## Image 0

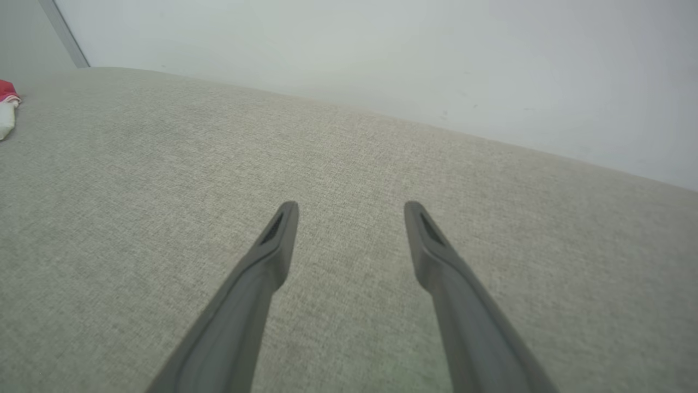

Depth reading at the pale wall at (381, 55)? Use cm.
Around 40.3 cm

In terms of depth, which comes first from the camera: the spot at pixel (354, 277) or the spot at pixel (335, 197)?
The spot at pixel (354, 277)

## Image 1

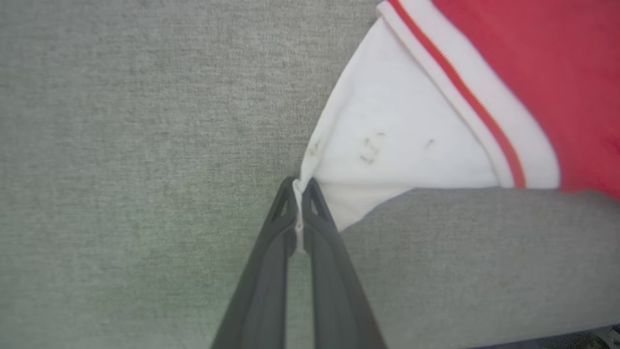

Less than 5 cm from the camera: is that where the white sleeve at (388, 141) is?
Nope

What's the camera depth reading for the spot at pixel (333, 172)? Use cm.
Around 9.9 cm

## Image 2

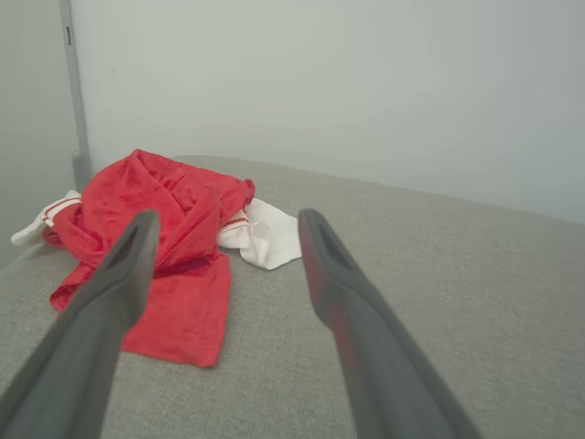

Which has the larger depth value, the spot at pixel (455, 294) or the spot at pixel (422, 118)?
The spot at pixel (422, 118)

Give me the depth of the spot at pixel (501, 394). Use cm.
Around 25.1 cm

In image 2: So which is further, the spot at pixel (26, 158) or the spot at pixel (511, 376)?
The spot at pixel (26, 158)

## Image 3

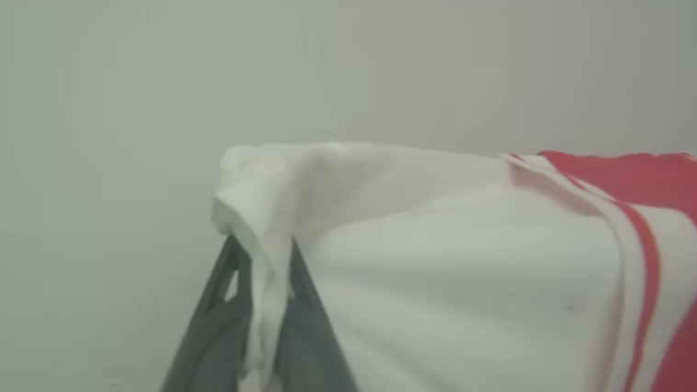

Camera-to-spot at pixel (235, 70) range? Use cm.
Around 26.2 cm

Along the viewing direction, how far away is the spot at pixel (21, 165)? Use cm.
Around 24.5 cm

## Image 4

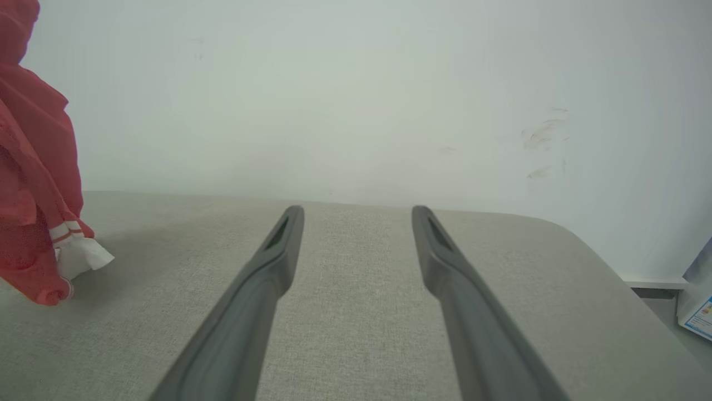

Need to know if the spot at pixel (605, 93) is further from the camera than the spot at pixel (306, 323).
Yep

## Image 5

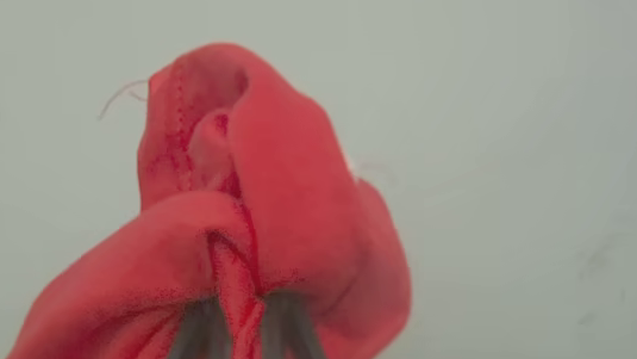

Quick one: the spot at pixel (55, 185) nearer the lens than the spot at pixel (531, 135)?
Yep

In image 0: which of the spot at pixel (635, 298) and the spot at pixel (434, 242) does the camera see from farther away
The spot at pixel (635, 298)

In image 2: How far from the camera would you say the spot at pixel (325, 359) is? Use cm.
Around 25.4 cm

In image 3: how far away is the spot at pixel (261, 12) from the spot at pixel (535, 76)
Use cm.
Around 17.4 cm

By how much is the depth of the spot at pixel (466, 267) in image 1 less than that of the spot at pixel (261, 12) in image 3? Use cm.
14.8 cm

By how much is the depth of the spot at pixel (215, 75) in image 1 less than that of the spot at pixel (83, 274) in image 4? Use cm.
22.4 cm

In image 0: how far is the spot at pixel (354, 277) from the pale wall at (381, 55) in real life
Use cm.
Around 37.1 cm

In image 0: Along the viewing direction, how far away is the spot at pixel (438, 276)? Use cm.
Around 7.6 cm

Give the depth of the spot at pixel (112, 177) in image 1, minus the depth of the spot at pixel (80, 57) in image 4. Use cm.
-48.3 cm

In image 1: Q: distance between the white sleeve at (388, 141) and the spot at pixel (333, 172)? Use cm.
Around 2.7 cm

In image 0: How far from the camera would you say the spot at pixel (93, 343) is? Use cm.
Around 11.0 cm

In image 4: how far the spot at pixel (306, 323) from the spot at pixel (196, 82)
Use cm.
Around 57.7 cm

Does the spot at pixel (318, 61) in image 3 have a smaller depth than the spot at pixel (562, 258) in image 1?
Nope

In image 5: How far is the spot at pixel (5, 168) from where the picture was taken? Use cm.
Around 47.5 cm

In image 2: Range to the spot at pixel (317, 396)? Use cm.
Around 23.4 cm

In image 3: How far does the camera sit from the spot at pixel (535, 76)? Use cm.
Around 30.3 cm

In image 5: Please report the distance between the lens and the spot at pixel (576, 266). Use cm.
Around 75.9 cm

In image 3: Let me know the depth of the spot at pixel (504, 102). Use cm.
Around 30.3 cm

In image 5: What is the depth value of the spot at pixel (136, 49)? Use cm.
Around 50.1 cm

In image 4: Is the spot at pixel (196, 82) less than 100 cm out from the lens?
Yep

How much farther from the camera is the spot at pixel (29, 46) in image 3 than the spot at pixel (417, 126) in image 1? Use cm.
13.3 cm

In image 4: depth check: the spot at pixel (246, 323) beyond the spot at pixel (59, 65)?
Nope

